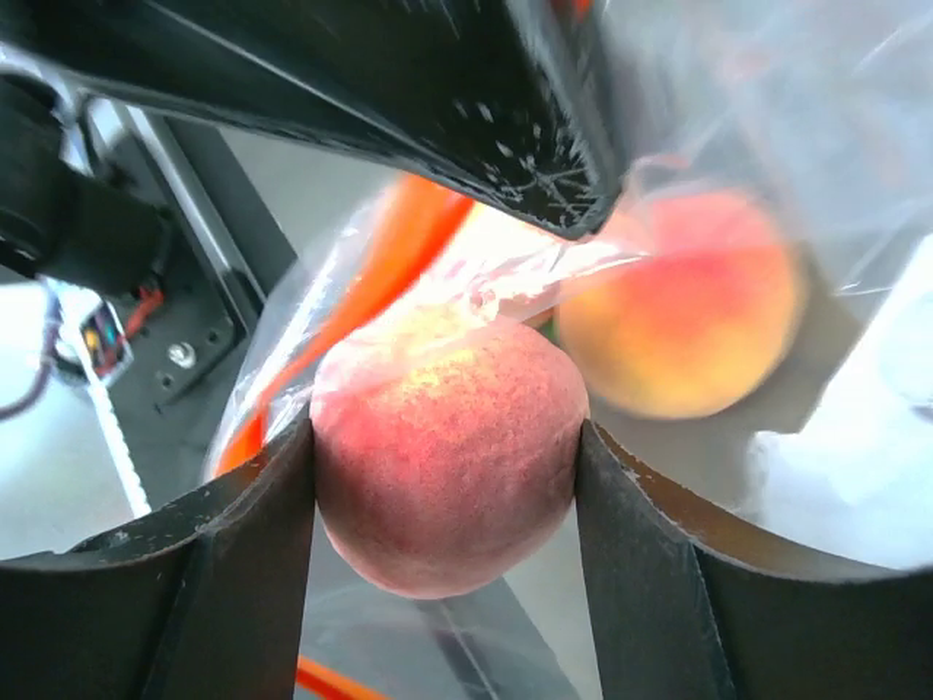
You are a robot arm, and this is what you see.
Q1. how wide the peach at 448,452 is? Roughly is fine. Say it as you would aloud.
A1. Sixty-one millimetres.

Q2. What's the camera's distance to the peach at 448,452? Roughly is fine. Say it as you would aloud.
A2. One hundred twenty-one millimetres.

